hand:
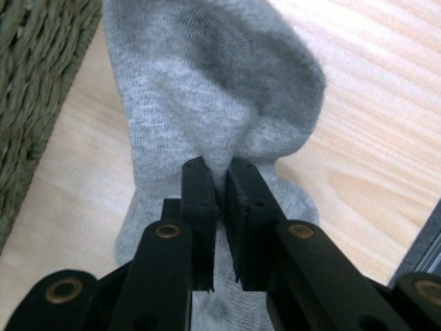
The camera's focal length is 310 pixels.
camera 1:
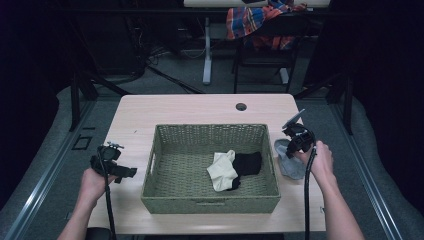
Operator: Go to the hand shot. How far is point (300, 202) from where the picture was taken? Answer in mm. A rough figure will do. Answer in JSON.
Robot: {"answer_mm": 139}
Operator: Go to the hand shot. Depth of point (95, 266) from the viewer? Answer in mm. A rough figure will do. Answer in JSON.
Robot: {"answer_mm": 157}
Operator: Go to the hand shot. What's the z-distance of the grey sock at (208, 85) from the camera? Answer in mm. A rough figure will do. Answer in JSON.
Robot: {"answer_mm": 103}
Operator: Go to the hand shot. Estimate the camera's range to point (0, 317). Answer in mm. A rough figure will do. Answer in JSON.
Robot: {"answer_mm": 157}
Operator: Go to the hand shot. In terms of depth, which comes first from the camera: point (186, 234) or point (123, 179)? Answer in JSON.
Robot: {"answer": "point (186, 234)"}
